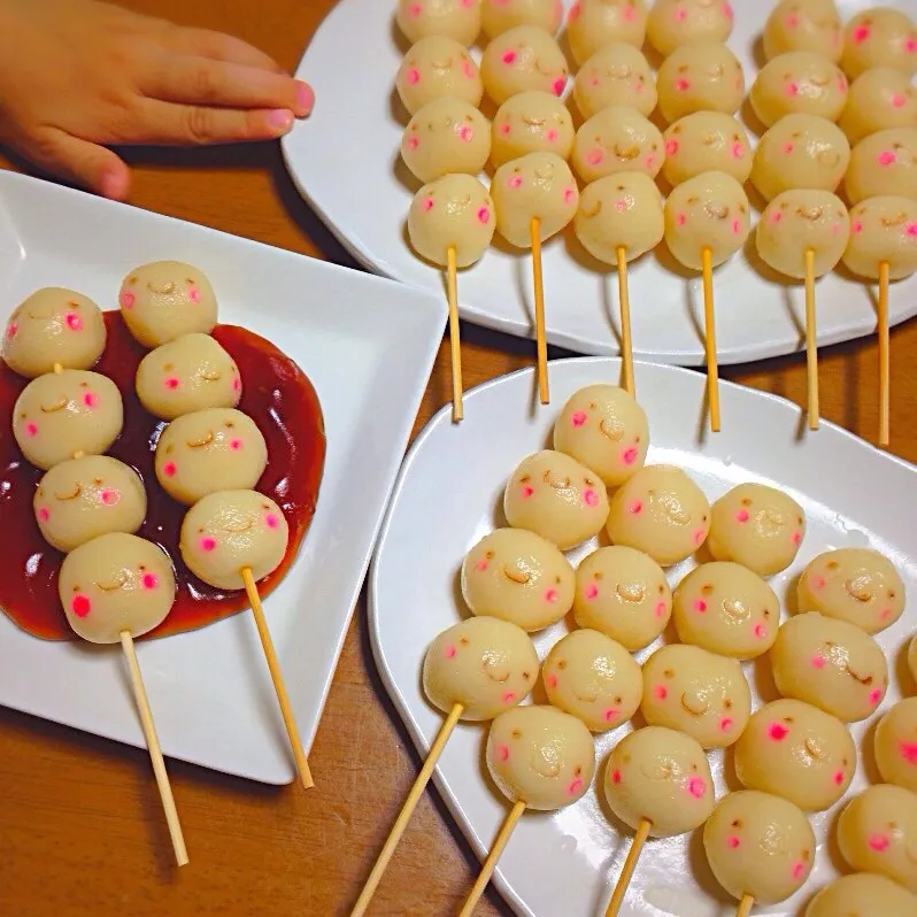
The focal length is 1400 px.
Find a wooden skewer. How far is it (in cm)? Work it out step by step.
Pixel: (155, 748)
Endpoints: (123, 631), (183, 865)
Apparent size = √((183 - 123)² + (865 - 631)²) = 242 px
Actual size ≈ 6.2 cm
Depth = focal length · actual size / apparent size = 1400 · 6.2 / 242 = 35.9 cm
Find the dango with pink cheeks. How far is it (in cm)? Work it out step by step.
Pixel: (518, 579)
Endpoints: (464, 560), (572, 598)
Apparent size = √((572 - 464)² + (598 - 560)²) = 114 px
Actual size ≈ 3.1 cm
Depth = focal length · actual size / apparent size = 1400 · 3.1 / 114 = 38.1 cm
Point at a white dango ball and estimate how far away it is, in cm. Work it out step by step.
Pixel: (796, 754)
Endpoints: (742, 733), (853, 777)
Apparent size = √((853 - 742)² + (777 - 733)²) = 119 px
Actual size ≈ 3.1 cm
Depth = focal length · actual size / apparent size = 1400 · 3.1 / 119 = 36.5 cm
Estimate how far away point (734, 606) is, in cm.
37.5
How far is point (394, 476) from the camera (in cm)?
38.7
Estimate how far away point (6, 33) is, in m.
0.441
